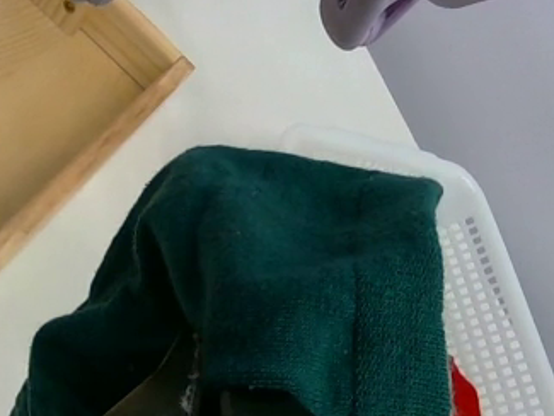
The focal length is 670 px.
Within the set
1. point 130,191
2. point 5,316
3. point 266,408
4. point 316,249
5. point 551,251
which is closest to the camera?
point 266,408

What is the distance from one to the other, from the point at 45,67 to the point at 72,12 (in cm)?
5.3

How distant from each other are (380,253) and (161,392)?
0.045m

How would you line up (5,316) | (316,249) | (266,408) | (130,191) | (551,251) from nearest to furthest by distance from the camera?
(266,408) < (316,249) < (5,316) < (130,191) < (551,251)

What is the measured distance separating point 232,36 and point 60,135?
28.2cm

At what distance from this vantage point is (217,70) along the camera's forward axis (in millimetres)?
680

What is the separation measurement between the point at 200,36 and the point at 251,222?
601 mm

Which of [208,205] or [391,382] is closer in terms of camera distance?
[391,382]

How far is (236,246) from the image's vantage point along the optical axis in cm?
11.5

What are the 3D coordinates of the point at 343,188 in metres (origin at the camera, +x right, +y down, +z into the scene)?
(0.013, -0.004, 0.135)

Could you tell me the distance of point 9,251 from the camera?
1.321 feet

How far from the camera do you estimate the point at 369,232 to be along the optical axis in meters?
0.124

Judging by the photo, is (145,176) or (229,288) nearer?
(229,288)

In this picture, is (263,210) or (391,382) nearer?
(391,382)

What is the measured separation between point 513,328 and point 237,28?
1.370 ft

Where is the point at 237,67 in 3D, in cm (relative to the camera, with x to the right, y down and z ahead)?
(-4.2, -14.6, 70.5)

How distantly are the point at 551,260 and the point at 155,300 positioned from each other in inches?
31.11

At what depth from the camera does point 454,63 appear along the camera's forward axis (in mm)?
894

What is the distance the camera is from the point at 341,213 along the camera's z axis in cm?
13.1

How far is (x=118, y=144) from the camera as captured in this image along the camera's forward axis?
0.490 meters

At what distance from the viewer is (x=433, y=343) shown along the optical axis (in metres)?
0.109

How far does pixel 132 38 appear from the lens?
0.559 meters

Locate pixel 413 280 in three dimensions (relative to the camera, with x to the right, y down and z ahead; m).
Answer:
(0.022, 0.012, 0.113)
